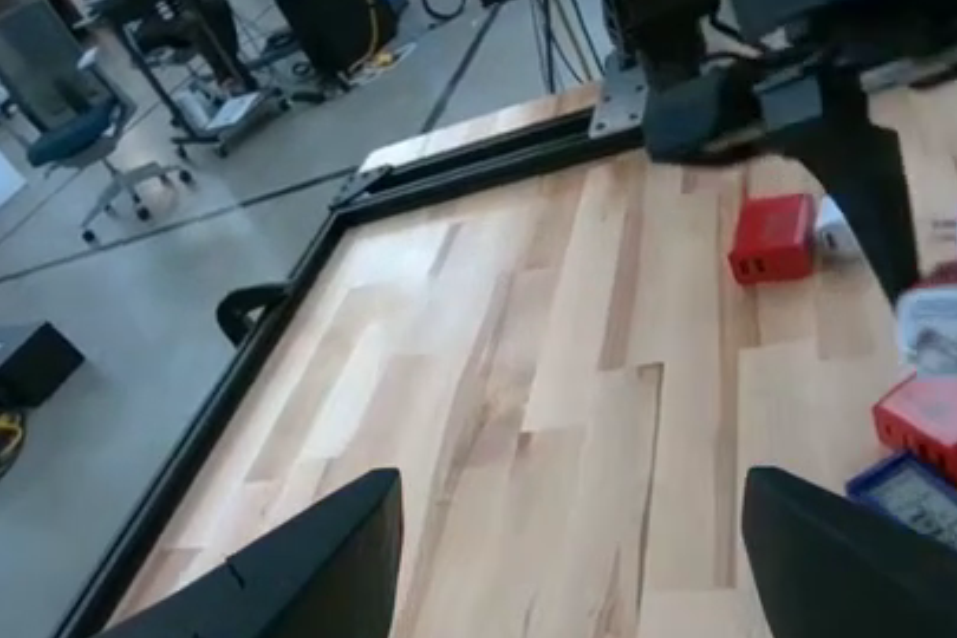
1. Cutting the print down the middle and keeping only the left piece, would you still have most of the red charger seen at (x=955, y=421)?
no
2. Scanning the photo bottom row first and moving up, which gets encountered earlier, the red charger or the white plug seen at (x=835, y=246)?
the red charger
